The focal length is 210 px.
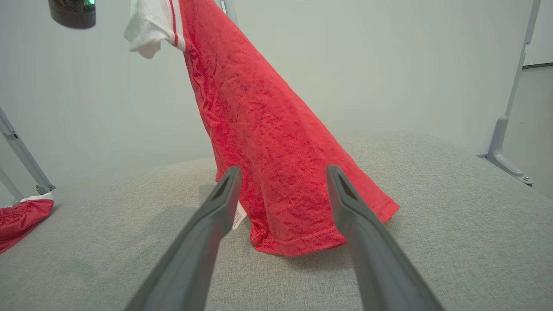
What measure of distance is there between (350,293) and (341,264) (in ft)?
0.10

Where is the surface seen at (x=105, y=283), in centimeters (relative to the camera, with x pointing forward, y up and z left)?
(25.6, -16.1, 21.3)

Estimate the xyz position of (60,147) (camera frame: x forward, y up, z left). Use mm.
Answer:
(883, 36, 932)

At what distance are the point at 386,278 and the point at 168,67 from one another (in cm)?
88.2

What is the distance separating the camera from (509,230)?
0.24 metres

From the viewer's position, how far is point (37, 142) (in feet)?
2.86

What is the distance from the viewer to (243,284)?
232 mm

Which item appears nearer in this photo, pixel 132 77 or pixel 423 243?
pixel 423 243

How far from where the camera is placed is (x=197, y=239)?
0.228ft

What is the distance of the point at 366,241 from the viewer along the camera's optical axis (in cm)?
6.9

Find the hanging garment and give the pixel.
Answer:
[268,129]

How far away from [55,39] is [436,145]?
48.06 inches

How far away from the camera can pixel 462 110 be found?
2.649 feet

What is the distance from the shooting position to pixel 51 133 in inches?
33.70

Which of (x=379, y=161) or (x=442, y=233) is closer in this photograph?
(x=442, y=233)

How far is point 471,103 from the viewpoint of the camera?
2.610 ft

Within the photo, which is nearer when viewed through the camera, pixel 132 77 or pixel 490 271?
pixel 490 271

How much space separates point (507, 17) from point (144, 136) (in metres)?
1.39
